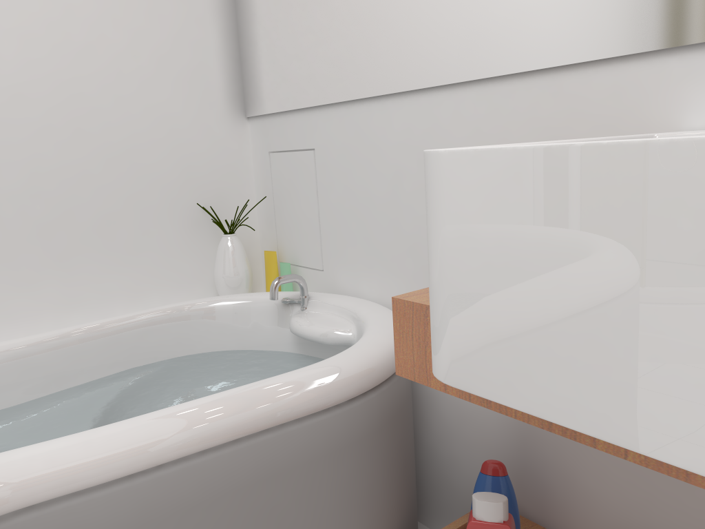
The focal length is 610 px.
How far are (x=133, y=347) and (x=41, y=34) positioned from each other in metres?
0.80

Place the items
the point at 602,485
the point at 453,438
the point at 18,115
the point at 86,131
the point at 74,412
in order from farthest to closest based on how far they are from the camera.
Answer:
1. the point at 86,131
2. the point at 18,115
3. the point at 453,438
4. the point at 74,412
5. the point at 602,485

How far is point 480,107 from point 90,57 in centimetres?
103

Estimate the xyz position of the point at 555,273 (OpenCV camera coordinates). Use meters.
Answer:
(0.15, 0.01, 0.46)

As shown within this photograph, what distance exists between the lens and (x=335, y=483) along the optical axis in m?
1.04

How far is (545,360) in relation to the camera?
1.57 ft

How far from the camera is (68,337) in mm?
1383

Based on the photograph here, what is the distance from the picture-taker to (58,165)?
61.3 inches

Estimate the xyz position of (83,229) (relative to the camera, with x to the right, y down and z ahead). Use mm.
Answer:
(-710, -92, 1611)

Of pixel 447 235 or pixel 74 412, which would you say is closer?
pixel 447 235

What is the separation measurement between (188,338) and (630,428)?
1287 millimetres

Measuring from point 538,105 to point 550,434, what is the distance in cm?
62

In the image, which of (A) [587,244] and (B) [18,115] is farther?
(B) [18,115]

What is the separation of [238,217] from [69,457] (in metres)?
1.16

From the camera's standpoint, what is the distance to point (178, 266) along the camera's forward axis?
1.78 m

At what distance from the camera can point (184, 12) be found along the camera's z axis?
67.5 inches

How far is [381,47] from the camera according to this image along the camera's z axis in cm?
134

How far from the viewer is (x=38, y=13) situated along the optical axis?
149 cm

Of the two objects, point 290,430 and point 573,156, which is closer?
point 573,156

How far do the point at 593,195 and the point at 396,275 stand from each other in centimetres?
102

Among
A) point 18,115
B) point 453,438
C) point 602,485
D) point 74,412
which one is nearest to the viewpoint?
point 602,485

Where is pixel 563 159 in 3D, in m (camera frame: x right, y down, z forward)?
(0.15, -0.08, 0.44)

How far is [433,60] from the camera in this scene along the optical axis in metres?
1.23
